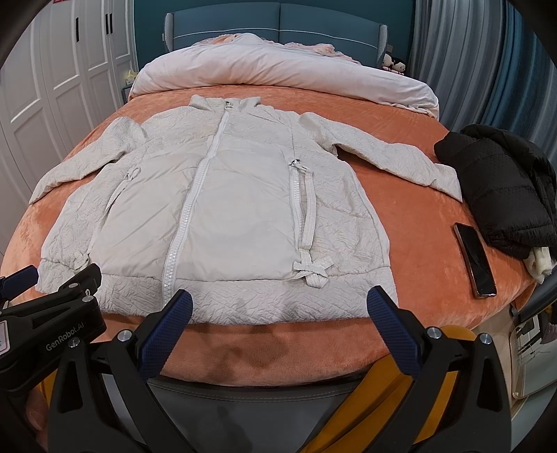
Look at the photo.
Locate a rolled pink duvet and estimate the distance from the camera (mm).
[279, 73], 801 millimetres
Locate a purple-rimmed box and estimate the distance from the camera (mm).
not visible
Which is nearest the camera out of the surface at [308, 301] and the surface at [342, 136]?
surface at [308, 301]
